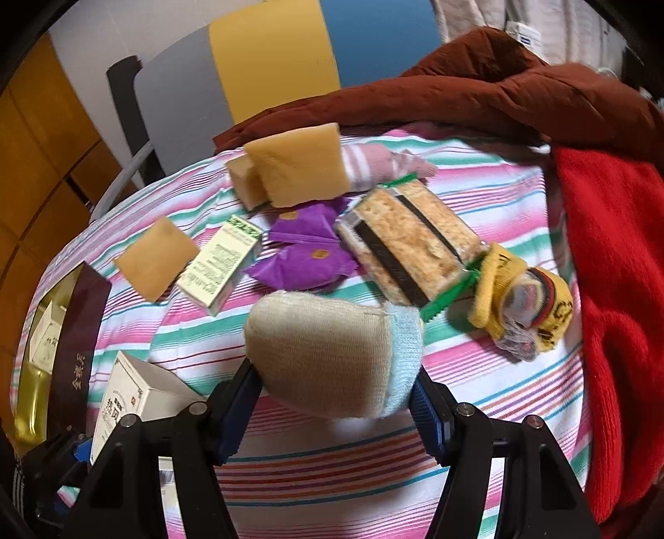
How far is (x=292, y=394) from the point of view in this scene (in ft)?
0.330

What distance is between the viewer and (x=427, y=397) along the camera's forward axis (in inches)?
3.23

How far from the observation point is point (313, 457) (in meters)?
0.123

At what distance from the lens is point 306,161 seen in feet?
0.517

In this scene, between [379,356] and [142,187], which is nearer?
[379,356]

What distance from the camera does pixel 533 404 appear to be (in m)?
0.109

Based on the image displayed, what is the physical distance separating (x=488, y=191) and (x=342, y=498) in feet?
0.929

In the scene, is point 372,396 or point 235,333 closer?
point 372,396

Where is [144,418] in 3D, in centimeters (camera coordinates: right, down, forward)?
(-9.9, 6.8, 9.5)

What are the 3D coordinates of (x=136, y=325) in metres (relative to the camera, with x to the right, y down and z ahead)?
(-0.192, 0.035, 0.198)

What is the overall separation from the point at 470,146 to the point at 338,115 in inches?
6.82

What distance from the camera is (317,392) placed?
0.097 m

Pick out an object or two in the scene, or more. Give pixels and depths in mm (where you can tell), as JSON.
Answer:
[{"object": "beige rolled sock", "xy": [328, 353], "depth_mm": 94}, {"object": "gold-lined container", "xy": [50, 344]}, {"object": "purple packets", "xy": [303, 261], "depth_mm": 150}]

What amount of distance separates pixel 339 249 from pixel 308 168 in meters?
0.061

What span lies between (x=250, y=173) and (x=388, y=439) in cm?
20.8

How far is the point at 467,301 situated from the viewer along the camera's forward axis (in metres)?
0.157

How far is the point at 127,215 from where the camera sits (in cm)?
33.4

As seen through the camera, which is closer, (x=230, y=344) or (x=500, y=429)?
(x=500, y=429)
